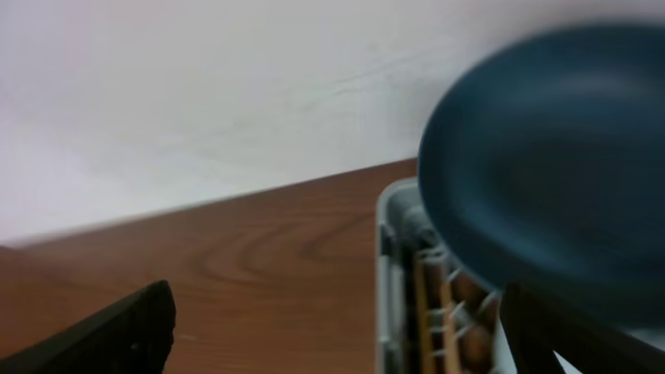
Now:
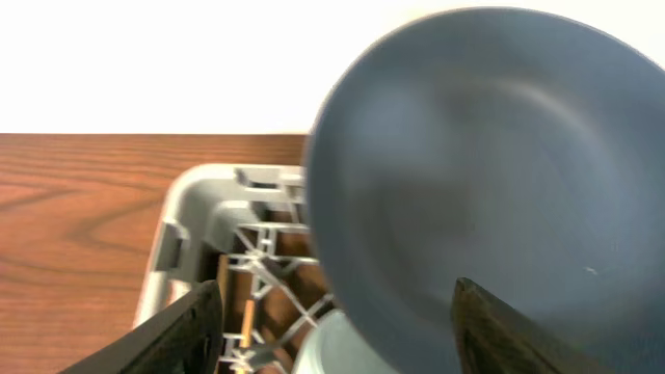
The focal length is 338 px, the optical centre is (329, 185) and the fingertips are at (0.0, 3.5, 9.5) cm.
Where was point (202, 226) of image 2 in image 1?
[399, 228]
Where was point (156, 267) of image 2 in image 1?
[382, 252]
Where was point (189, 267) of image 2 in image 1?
[398, 257]
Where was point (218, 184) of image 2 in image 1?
[407, 193]
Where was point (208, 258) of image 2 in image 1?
[405, 252]
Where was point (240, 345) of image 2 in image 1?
[445, 317]
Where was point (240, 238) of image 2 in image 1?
[423, 238]
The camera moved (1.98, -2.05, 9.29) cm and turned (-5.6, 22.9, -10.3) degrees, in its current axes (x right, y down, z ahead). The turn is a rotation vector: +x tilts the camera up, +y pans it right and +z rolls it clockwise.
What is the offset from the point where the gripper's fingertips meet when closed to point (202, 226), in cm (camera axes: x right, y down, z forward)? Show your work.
Match in image 1: (399, 228)
Lens distortion: small
Corrected for the turn = (399, 228) rotated by (5.6, -22.9, 10.3) degrees = (257, 194)
Disparity in x = 257 - 202 = 55 px
Pixels from centre = 257 - 329 = -72 px
Depth = (focal length * move right - pixels from centre * move ahead) / disparity = (338 * 1.98 - (-72) * 9.29) / 55 = (669.24 - (-668.88)) / 55 = 1338.12 / 55 = 24.3 cm
Right of the camera = (x - centre x) * depth / focal length = (202 - 329) * 24.3 / 338 = -9.1 cm
Down from the camera = (y - centre y) * depth / focal length = (226 - 185) * 24.3 / 338 = 2.9 cm
Offset = (right, down, depth) - fingertips = (-9.1, 2.9, 24.3) - (0.0, 3.5, 9.5) = (-9.1, -0.6, 14.8) cm
Between the fingers? no
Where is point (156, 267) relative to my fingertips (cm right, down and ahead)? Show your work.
Match in image 1: (382, 252)
Lens distortion: small
Corrected for the turn = (382, 252) rotated by (5.6, -22.9, 10.3) degrees = (235, 215)
Disparity in x = 235 - 156 = 79 px
Pixels from centre = 235 - 329 = -94 px
Depth = (focal length * move right - pixels from centre * move ahead) / disparity = (338 * 1.98 - (-94) * 9.29) / 79 = (669.24 - (-873.26)) / 79 = 1542.5 / 79 = 19.5 cm
Right of the camera = (x - centre x) * depth / focal length = (156 - 329) * 19.5 / 338 = -10.0 cm
Down from the camera = (y - centre y) * depth / focal length = (267 - 185) * 19.5 / 338 = 4.7 cm
Offset = (right, down, depth) - fingertips = (-10.0, 4.7, 19.5) - (0.0, 3.5, 9.5) = (-10.0, 1.2, 10.0) cm
Between the fingers? no
